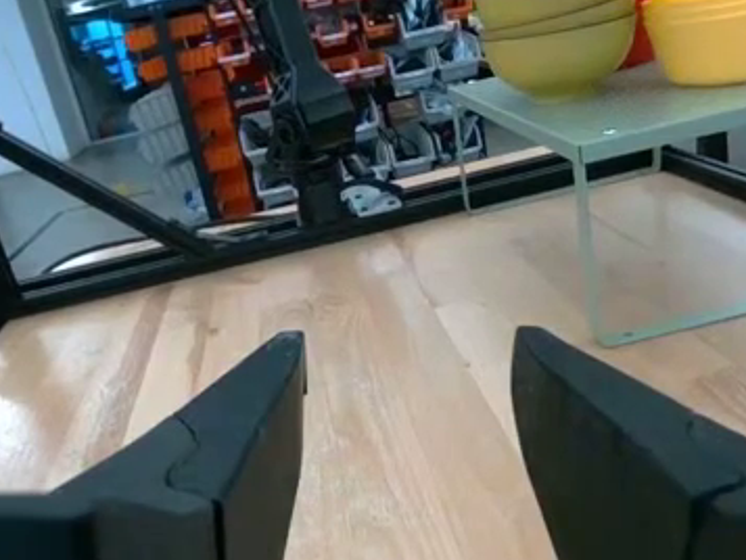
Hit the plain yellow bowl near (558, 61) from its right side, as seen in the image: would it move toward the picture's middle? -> Yes.
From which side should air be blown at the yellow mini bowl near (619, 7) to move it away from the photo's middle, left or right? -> Left.
